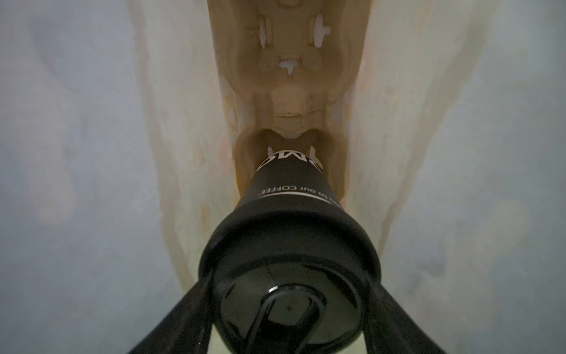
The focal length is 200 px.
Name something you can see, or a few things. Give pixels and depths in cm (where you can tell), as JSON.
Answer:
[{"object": "cardboard carrier", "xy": [287, 76]}, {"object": "takeout coffee", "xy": [287, 190], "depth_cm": 9.5}]

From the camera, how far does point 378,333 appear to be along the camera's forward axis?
0.196 ft

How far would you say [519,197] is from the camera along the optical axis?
23.6 cm

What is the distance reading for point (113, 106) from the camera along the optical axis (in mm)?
199

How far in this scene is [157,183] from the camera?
0.225m

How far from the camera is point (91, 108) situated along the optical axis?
0.199 metres

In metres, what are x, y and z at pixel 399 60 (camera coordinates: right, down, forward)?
(0.107, -0.097, 0.187)

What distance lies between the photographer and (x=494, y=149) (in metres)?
0.220

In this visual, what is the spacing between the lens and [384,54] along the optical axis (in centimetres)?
18.5

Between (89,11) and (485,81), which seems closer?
(89,11)

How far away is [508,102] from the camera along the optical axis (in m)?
0.201

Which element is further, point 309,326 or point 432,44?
point 432,44

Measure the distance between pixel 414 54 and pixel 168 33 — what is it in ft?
0.741

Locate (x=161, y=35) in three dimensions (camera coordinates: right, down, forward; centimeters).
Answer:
(-11.2, -11.3, 17.7)

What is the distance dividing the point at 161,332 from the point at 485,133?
0.307m

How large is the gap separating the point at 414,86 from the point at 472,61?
0.055 meters

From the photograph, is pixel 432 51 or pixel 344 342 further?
pixel 432 51
